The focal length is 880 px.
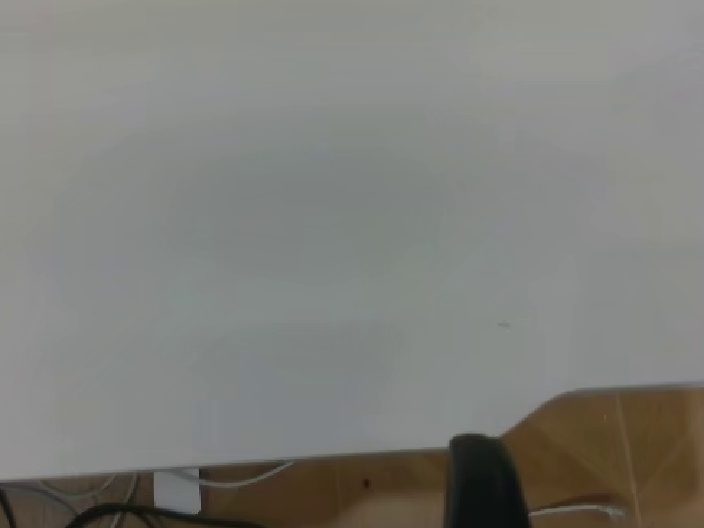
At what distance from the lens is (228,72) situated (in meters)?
0.490

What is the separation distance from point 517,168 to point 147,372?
8.72 inches

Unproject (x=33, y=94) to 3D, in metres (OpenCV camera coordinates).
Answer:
(-0.172, -0.092, 0.484)

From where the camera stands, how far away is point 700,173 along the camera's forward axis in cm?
47.8

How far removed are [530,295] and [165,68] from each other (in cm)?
23.3

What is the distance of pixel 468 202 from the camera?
47.2cm

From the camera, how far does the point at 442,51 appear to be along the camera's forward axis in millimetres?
496

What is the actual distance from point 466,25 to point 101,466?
30.6cm

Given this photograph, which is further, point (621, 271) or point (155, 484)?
point (155, 484)

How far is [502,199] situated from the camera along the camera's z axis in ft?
1.549

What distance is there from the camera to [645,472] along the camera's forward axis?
4.582ft

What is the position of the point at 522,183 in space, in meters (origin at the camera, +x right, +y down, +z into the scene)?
(0.091, -0.043, 0.475)

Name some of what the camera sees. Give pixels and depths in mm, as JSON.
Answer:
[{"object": "wooden floor", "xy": [677, 475], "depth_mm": 1395}]

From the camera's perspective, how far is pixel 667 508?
4.531 ft

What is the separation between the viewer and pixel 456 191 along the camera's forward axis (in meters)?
0.473

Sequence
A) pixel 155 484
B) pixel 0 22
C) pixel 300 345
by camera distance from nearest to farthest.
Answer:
pixel 300 345, pixel 0 22, pixel 155 484

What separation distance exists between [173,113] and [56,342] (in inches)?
5.42

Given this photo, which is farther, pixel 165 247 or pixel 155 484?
pixel 155 484
